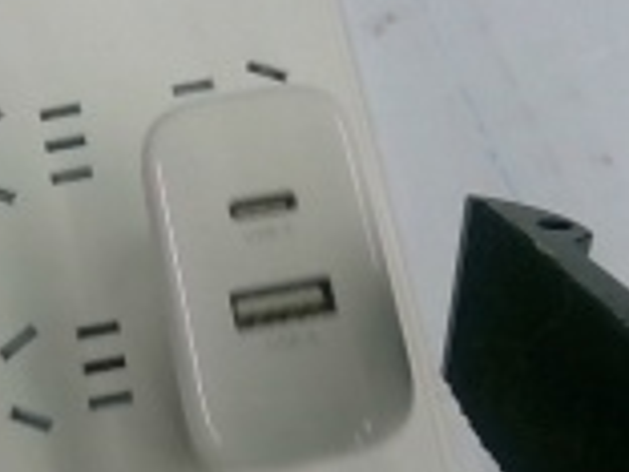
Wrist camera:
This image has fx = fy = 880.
<question>the camera and the white power strip at x=98, y=74 more than 10 centimetres apart?</question>
<answer>Yep</answer>
<question>Give me the range from the camera to point x=143, y=10. In centimetres, please.</question>
<answer>16.8 centimetres</answer>
<question>Checking: how far is point x=429, y=199 from my camera right now in centimetres?</question>
<answer>19.7 centimetres</answer>
<question>Please report the distance between the lens and point x=296, y=110. In centimetres, please.</question>
<answer>13.7 centimetres</answer>
<question>Length of the straight line joining the white power strip at x=98, y=74 and point x=284, y=50 in centimetres?</question>
<answer>3.5 centimetres</answer>
<question>What's the z-distance of point x=38, y=457 from the camera in centimetres?</question>
<answer>14.2 centimetres</answer>
<question>Note to self: check how much farther point x=385, y=90 is from the camera than point x=316, y=14. In centimetres, please.</question>
<answer>3.0 centimetres</answer>
<question>What depth does the camera see point x=284, y=50 at in centimetres?</question>
<answer>16.9 centimetres</answer>
